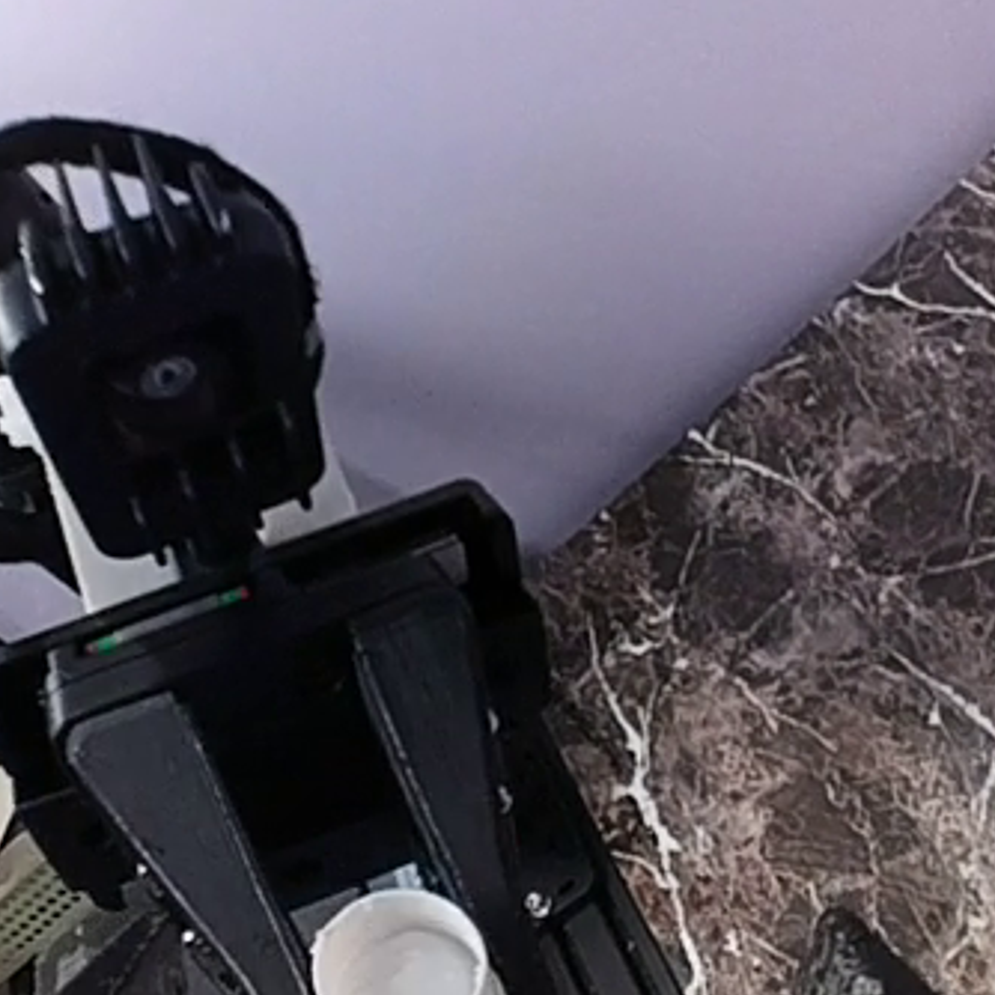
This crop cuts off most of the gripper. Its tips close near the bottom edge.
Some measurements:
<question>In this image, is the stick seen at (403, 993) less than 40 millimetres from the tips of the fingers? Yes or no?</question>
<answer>yes</answer>
